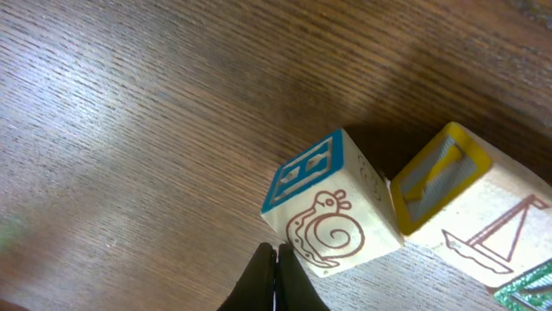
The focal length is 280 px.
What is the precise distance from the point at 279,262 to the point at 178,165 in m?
0.064

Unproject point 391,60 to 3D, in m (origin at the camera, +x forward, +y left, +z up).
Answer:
(0.084, -0.035, 0.028)

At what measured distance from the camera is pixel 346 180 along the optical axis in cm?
7.3

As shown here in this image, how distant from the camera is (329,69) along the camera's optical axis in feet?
0.290

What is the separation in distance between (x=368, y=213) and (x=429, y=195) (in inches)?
0.69

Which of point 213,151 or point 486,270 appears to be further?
point 213,151

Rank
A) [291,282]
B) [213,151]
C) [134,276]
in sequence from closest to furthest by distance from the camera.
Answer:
[291,282], [213,151], [134,276]

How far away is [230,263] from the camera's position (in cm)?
13.9

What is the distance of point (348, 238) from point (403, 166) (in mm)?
36

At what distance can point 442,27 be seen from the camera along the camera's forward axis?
0.077 meters

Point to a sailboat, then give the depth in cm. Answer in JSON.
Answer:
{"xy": [457, 195], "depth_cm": 6.6}

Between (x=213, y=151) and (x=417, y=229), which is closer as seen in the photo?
(x=417, y=229)

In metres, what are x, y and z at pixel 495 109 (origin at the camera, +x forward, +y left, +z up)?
(0.083, -0.067, 0.014)

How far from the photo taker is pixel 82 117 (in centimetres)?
11.7

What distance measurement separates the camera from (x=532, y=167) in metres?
0.089

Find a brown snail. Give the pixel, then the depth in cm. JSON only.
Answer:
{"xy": [332, 220], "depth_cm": 7.9}

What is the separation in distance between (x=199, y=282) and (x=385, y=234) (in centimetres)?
11.4

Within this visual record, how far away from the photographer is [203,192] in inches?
4.80

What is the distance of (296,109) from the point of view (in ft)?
0.317
